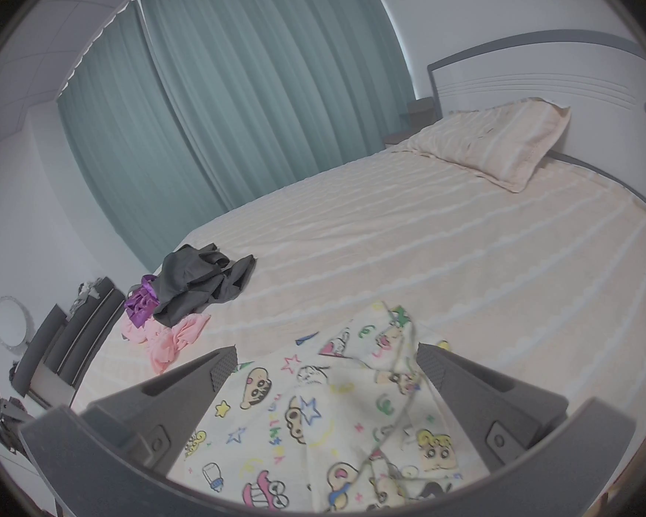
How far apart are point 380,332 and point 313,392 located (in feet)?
0.332

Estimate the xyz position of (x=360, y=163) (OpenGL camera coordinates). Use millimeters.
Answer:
(204, 521, -977)

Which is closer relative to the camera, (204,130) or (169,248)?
(204,130)

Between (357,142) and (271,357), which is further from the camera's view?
(357,142)

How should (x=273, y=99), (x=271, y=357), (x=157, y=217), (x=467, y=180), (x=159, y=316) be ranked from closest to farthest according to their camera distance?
1. (x=271, y=357)
2. (x=159, y=316)
3. (x=467, y=180)
4. (x=273, y=99)
5. (x=157, y=217)

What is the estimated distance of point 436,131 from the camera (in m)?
0.679

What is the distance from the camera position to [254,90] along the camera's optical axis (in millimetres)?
1041

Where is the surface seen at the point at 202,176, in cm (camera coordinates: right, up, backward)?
(-102.4, 69.3, -138.4)

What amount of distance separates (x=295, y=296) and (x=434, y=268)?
23.8 centimetres

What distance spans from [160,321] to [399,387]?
475 mm

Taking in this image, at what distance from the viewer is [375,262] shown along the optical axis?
0.337m

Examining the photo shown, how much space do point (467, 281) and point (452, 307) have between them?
5.1 cm

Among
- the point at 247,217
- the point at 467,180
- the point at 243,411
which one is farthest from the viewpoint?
the point at 247,217

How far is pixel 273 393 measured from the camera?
0.181 m

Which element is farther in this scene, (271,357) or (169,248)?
(169,248)

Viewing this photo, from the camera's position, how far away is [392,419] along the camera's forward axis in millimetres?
132

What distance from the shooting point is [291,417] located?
0.150 meters

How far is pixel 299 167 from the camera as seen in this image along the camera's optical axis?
4.623 ft

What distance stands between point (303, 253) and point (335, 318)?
210mm

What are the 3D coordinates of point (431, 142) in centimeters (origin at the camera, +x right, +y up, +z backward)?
(45.2, 48.3, -65.6)

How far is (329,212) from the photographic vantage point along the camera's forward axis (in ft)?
1.907

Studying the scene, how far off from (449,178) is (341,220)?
0.349 metres

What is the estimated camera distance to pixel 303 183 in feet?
3.532
